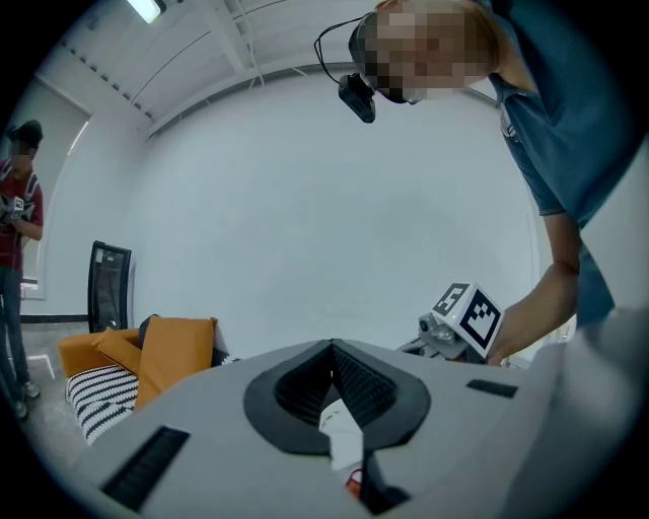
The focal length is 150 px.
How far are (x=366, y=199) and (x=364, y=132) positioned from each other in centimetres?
34.7

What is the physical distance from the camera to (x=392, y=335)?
1.604 ft

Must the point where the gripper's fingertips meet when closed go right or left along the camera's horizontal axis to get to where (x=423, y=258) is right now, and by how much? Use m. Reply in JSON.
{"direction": "right", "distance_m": 0.328}

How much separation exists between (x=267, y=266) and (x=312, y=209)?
28.8cm

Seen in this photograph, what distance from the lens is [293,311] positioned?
56.5 cm

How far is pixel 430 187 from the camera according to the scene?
0.484m

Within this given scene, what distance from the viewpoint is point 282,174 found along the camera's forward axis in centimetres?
60.4

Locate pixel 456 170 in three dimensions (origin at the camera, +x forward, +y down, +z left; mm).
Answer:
(467, -372, -545)

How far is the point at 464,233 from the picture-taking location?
450 mm

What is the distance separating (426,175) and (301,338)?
0.797m

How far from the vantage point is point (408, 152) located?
20.04 inches

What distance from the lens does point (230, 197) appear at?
0.643 meters

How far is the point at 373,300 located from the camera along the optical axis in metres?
0.512

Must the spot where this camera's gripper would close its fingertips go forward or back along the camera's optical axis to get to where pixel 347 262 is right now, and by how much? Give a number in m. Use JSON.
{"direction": "forward", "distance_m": 0.427}

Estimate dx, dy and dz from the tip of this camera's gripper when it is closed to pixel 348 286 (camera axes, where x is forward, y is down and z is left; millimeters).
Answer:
(423, 41, -72)

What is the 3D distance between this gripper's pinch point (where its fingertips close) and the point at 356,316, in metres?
0.448

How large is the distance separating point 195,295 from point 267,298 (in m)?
0.453

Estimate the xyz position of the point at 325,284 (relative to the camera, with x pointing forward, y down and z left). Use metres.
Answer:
(0.552, 0.090, 0.003)

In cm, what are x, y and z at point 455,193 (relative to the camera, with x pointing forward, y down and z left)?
(46.4, -26.1, -50.8)

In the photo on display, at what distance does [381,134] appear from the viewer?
536mm

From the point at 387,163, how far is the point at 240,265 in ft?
2.417

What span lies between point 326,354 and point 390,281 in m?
0.467
